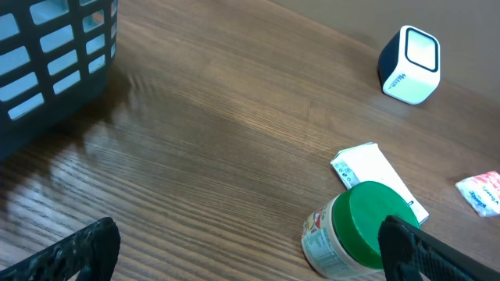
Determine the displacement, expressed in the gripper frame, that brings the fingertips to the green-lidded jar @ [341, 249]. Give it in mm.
71 millimeters to the right / 90 millimeters down / 69 millimeters forward
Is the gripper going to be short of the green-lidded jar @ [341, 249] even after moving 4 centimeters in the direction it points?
yes
